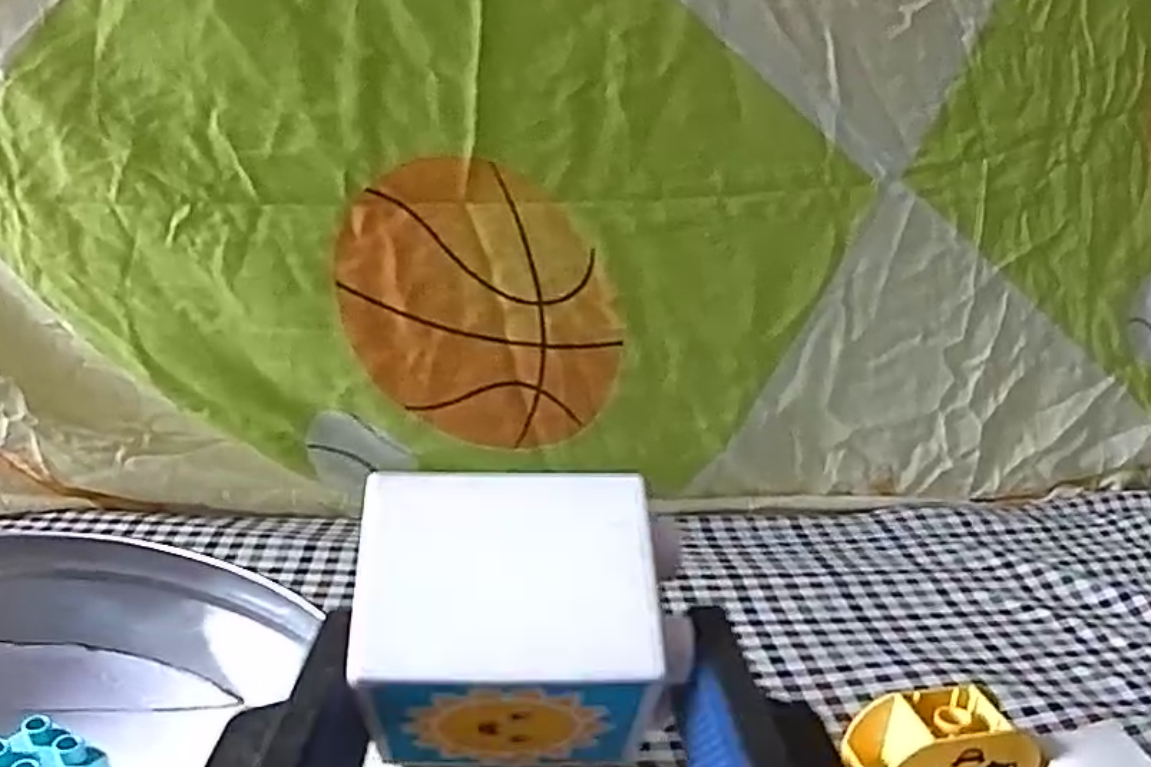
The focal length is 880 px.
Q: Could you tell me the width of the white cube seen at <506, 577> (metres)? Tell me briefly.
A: About 0.038 m.
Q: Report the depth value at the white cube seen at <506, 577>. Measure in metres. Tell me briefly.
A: Roughly 0.108 m from the viewpoint.
